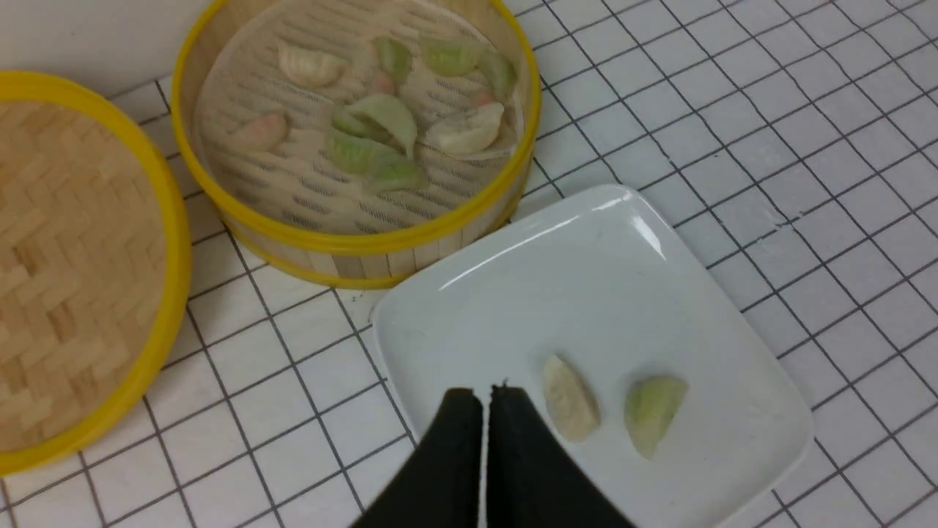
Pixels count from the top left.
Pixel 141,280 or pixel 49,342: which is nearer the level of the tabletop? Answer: pixel 49,342
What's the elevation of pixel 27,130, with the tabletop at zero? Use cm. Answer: 6.3 cm
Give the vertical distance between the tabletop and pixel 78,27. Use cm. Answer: 7.2 cm
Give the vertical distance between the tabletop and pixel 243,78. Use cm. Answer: 4.7 cm
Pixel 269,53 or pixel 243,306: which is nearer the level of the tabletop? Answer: pixel 243,306
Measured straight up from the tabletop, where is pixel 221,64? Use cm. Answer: 5.4 cm
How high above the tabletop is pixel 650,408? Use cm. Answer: 2.6 cm
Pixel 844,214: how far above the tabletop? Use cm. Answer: 0.0 cm
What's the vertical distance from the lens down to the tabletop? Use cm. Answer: 44.4 cm
